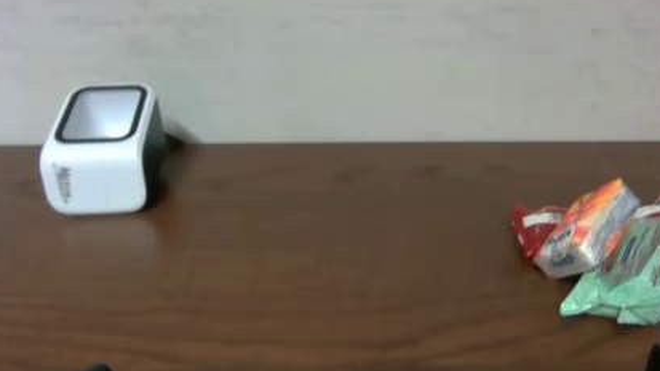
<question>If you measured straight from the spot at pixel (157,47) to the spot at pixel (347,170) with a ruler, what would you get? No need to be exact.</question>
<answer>That's roughly 10 in.</answer>
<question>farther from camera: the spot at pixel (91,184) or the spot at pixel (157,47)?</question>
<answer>My answer is the spot at pixel (157,47).</answer>
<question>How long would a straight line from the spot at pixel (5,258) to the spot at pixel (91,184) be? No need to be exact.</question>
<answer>Straight line: 3 in.</answer>
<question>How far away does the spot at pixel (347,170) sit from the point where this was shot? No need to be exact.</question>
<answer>The spot at pixel (347,170) sits about 22 in away.</answer>
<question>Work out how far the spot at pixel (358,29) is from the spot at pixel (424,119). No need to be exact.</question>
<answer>Looks like 5 in.</answer>
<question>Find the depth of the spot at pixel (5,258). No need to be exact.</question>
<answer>The spot at pixel (5,258) sits about 17 in away.</answer>
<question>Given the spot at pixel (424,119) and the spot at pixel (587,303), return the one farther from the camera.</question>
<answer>The spot at pixel (424,119) is farther.</answer>
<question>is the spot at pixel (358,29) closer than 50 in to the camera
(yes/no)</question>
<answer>Yes.</answer>
